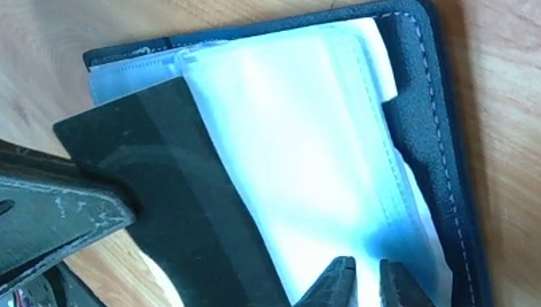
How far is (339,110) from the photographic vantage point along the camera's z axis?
130 millimetres

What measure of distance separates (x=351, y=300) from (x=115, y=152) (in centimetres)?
10.0

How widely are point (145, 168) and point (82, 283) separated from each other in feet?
0.767

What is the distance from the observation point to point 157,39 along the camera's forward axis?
7.48 inches

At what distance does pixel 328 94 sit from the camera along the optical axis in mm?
130

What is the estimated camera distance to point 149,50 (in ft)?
0.619

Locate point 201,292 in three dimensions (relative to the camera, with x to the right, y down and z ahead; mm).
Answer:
(-24, 50, 210)

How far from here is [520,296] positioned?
120 mm

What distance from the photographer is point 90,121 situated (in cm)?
18.9

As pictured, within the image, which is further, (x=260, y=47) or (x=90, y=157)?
(x=90, y=157)

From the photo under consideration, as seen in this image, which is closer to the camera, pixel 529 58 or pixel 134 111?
pixel 529 58

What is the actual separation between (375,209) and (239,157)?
0.047m

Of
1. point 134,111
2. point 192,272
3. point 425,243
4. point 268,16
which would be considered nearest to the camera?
point 425,243

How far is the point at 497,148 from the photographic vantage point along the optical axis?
111mm

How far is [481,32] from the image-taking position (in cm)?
10.5

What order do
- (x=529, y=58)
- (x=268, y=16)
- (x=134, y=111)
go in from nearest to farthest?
(x=529, y=58) < (x=268, y=16) < (x=134, y=111)

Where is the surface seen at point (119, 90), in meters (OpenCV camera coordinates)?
(-0.048, -0.020, 0.202)

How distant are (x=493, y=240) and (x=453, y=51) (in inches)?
1.67

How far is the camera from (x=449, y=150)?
115 millimetres

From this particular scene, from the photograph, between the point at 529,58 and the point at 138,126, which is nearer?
the point at 529,58

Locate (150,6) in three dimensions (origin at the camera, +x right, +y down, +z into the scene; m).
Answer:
(-0.036, -0.045, 0.193)

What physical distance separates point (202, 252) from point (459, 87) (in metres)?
0.113

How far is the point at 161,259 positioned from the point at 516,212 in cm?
13.5
